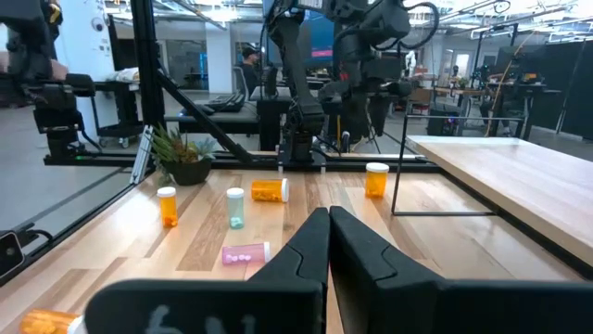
Taken left-right from the claw, the pink bottle at [252, 253] is located 3.2 in to the left.
In the wrist camera image, the vertical offset of the pink bottle at [252, 253] from the gripper's pointing line is 8.2 in down.
Along the gripper's pointing direction, the pink bottle at [252, 253] lies ahead of the fingertips by 10.3 in.
